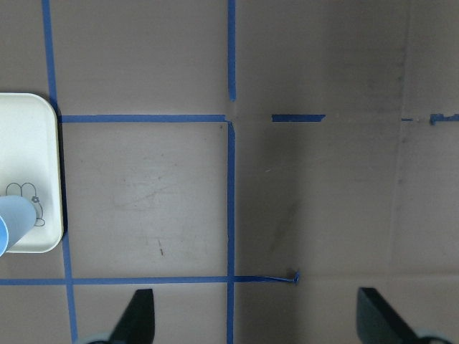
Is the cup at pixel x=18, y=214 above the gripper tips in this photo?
yes

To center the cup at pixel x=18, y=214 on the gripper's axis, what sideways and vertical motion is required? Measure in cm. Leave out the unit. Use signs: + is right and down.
-28.8, 2.4

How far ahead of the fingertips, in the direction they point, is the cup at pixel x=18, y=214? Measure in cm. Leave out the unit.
26.7

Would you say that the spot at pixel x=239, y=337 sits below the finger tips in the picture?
yes

